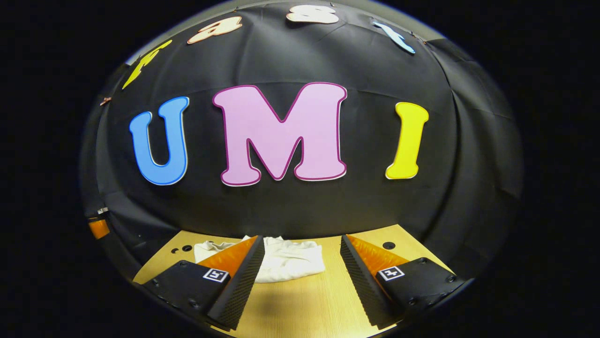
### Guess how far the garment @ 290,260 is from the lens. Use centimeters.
Approximately 42.3 cm.

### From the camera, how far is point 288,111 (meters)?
Depth: 0.342 m.

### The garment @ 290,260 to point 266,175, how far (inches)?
13.0 in or so.

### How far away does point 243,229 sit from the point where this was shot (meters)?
It's about 0.510 m away.

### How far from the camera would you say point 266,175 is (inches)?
About 15.8 in.

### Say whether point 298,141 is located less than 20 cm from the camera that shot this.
nope

